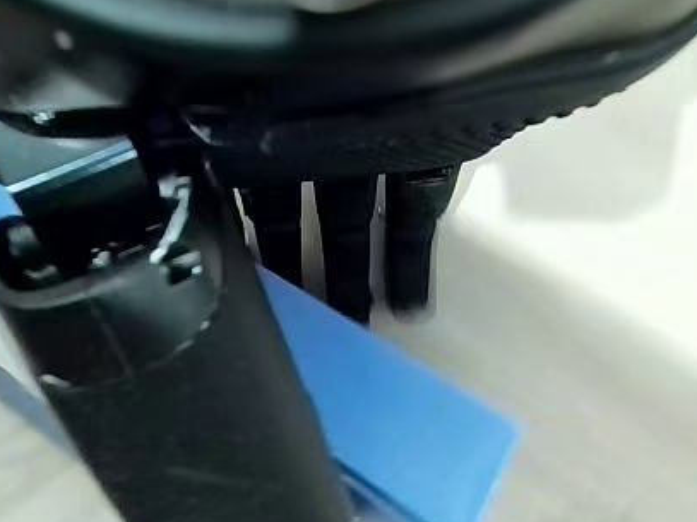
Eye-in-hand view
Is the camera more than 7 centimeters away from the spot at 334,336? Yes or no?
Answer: Yes
